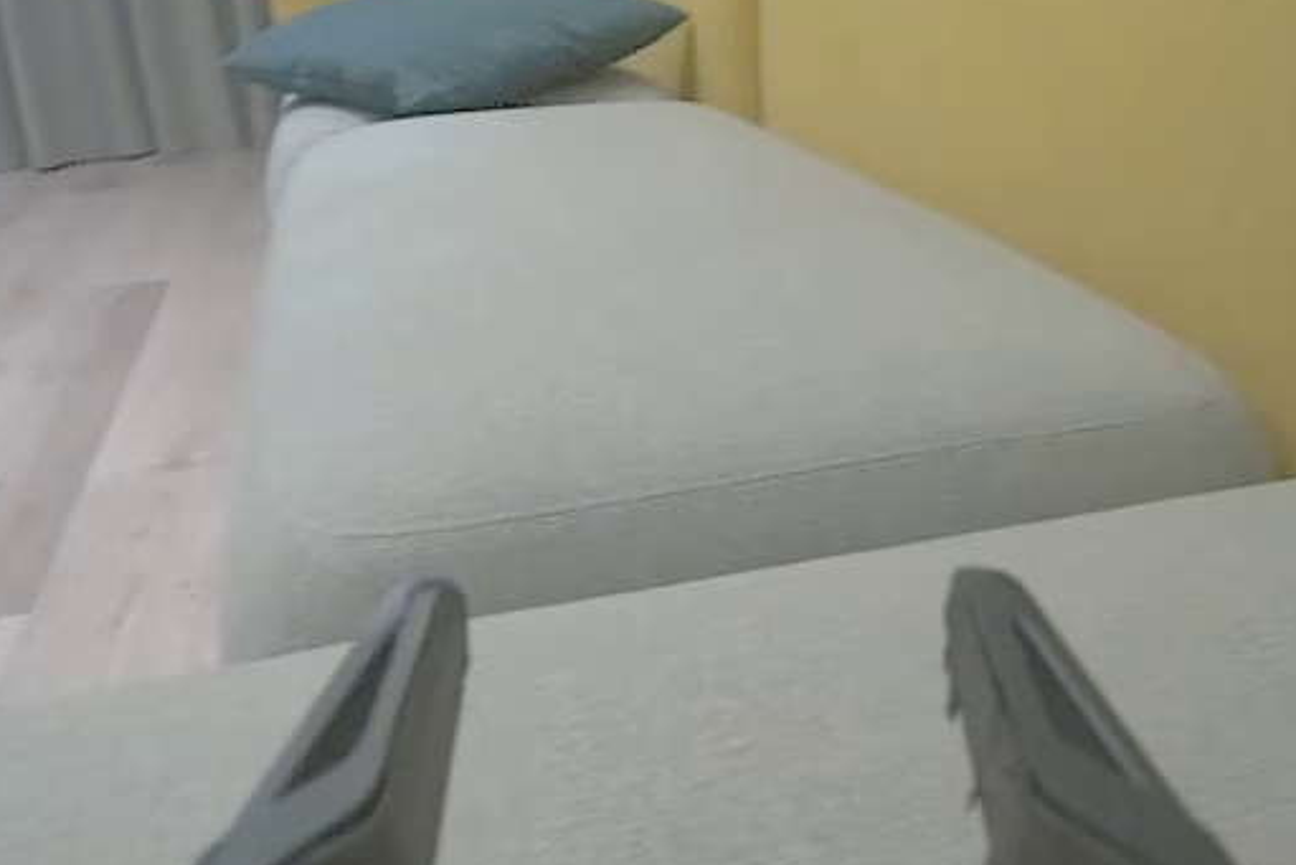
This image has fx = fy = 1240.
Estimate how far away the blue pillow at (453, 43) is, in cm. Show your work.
Actual span ~ 64.2 cm
Endpoints: (228, 63), (683, 24)
Apparent span = sqrt((683 - 228)**2 + (63 - 24)**2) = 457 px
Distance = focal length * actual span / apparent span = 1240 * 64.2 / 457 = 174.2 cm
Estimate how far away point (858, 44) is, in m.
1.26
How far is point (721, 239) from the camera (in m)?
0.87
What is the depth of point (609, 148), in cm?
120.9
